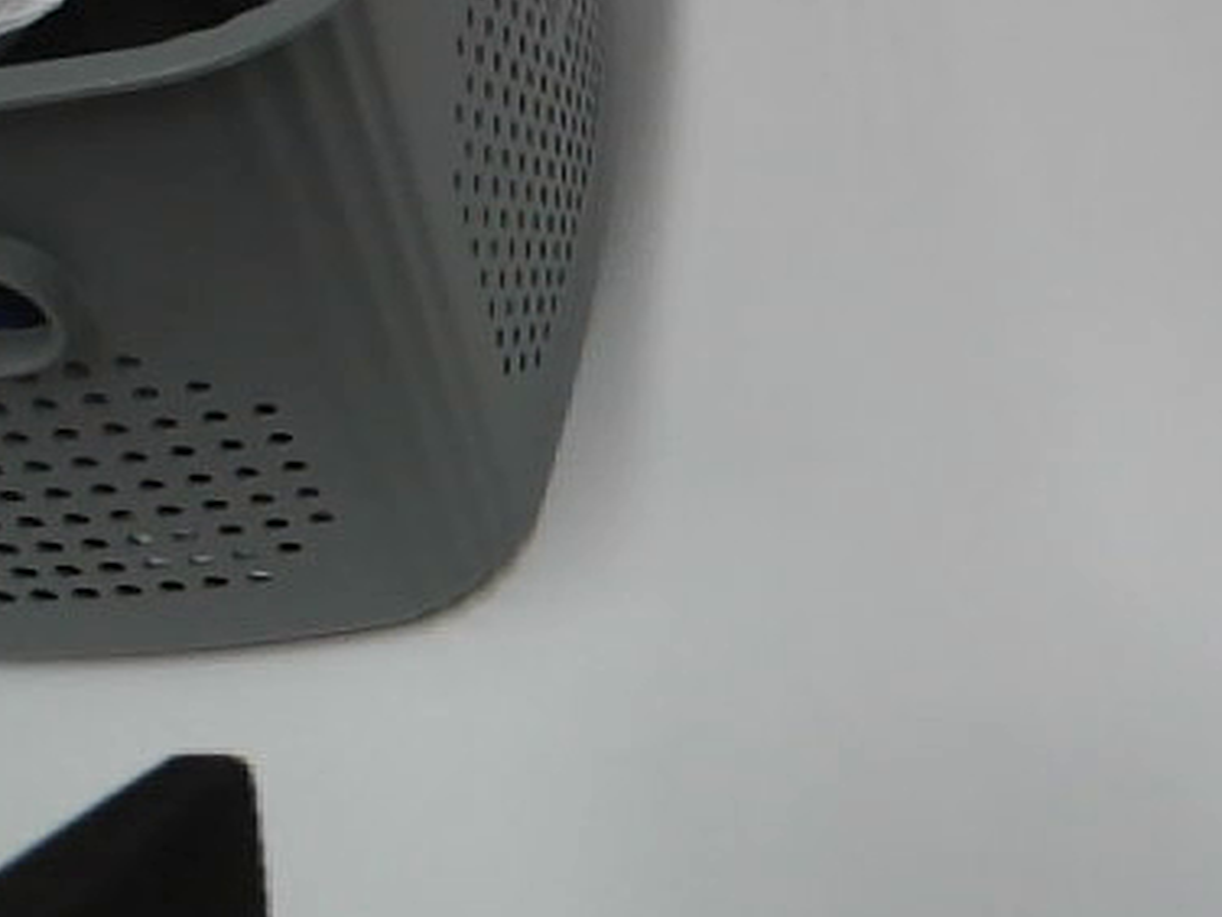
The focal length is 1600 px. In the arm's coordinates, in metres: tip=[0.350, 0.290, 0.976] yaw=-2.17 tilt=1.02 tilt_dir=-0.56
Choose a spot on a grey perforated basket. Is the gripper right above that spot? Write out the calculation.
Grey perforated basket: pixel (290, 287)
Spot straight below the gripper: below the image
Error right in the image ≈ -0.113 m
Error up in the image ≈ 0.175 m
Image right, in the arm's axes = (cos(yaw), sin(yaw)) = (cos(-2.17), sin(-2.17)) = (-0.564, -0.826)
Image up, in the arm's axes = (-sin(yaw), cos(yaw)) = (0.826, -0.564)
Move = error right · image right + error up · image up = -0.113 · (-0.564, -0.826) + 0.175 · (0.826, -0.564) = (0.208, -0.005) m
Goal = tip + move = (0.350, 0.290) + (0.208, -0.005) = (0.558, 0.285) m
Length of the move = √(0.208² + (-0.005)²) = 0.208 m
Lined up (within 0.02 m)? 0.208 ≥ 0.02, so no
